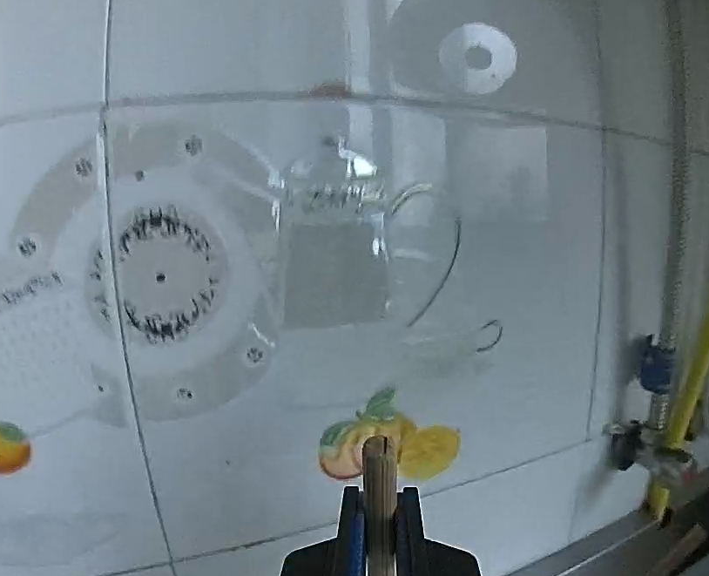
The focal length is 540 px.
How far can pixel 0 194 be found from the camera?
0.213m

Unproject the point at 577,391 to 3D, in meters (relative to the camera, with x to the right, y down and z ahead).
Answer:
(0.172, 0.077, 0.385)

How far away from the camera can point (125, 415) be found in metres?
0.252

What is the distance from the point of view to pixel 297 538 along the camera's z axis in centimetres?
30.4

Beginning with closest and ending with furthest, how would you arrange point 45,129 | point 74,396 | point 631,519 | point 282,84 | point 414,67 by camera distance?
point 45,129 < point 74,396 < point 282,84 < point 414,67 < point 631,519

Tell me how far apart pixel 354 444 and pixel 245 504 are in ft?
0.244

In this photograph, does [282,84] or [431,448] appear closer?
[282,84]

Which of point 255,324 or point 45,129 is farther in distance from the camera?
point 255,324

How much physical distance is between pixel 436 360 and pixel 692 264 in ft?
0.952

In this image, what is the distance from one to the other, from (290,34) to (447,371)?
0.220m

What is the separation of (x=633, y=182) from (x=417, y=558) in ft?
1.264

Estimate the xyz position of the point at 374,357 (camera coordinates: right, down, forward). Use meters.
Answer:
(0.011, 0.040, 0.307)

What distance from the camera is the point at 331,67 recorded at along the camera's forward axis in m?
0.272

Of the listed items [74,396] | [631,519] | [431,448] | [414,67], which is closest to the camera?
[74,396]

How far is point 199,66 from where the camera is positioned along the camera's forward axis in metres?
0.245

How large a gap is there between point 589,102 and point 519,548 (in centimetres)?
35.6

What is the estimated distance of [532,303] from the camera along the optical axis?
352 millimetres

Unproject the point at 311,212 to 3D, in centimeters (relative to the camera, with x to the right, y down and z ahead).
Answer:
(-2.3, -4.0, 28.0)

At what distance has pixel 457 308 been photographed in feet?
1.072

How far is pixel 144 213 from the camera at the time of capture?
24.5cm

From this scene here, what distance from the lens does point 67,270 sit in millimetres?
232

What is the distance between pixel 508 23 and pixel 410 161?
0.124 metres

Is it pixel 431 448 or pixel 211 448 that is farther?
pixel 431 448
